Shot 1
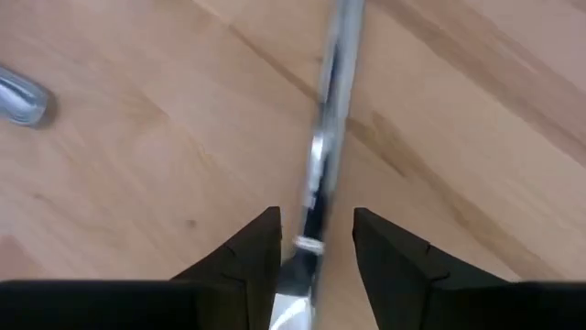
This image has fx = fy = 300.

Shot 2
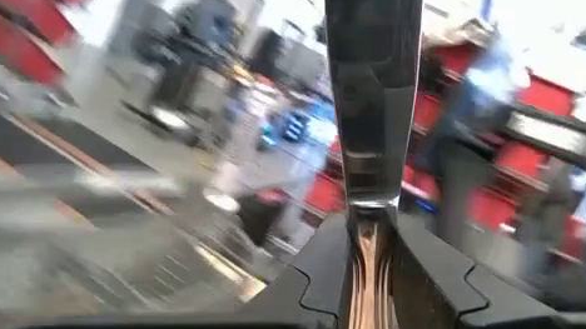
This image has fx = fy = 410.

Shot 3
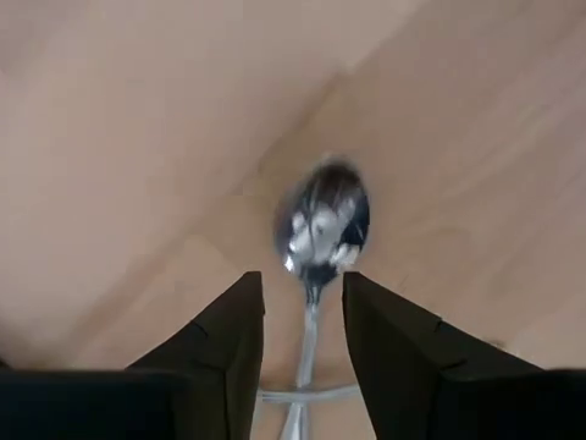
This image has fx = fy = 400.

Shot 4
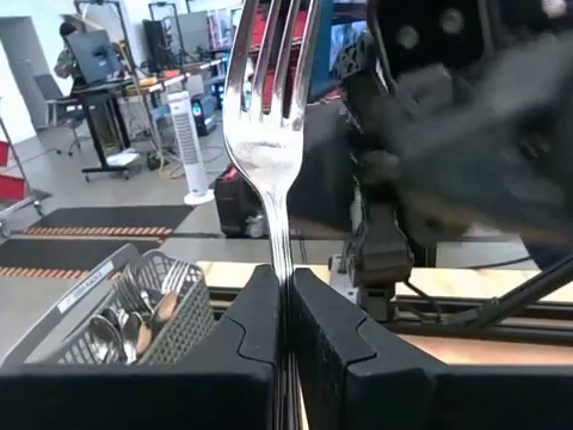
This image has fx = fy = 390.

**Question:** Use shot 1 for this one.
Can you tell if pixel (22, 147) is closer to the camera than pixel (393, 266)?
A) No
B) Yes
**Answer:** A

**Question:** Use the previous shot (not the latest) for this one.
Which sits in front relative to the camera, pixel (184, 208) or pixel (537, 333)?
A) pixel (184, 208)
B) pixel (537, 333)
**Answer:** A

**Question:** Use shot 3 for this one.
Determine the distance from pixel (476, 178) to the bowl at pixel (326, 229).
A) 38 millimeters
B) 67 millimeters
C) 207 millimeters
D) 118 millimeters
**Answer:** B

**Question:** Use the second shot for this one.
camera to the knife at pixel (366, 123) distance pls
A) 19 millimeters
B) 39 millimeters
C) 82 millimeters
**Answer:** C

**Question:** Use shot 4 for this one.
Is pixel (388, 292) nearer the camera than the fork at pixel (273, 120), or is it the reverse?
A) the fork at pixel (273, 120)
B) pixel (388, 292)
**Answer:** A

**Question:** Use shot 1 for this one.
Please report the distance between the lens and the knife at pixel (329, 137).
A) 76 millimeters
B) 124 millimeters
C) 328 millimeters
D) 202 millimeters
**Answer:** B

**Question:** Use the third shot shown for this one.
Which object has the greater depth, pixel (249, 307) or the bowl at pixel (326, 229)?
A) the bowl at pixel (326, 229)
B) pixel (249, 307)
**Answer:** A

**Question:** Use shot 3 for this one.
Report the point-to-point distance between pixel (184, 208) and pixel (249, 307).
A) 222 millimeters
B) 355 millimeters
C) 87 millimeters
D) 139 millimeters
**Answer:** C

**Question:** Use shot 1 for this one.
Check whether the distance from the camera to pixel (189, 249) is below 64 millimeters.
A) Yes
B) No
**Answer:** B

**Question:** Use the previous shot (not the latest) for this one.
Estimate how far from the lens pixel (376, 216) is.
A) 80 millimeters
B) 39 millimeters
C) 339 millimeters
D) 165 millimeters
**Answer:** D

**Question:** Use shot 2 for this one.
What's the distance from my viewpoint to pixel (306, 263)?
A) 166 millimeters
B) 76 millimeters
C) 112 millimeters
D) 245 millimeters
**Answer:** B

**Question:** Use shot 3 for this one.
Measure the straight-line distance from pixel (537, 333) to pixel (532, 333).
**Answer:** 3 millimeters.

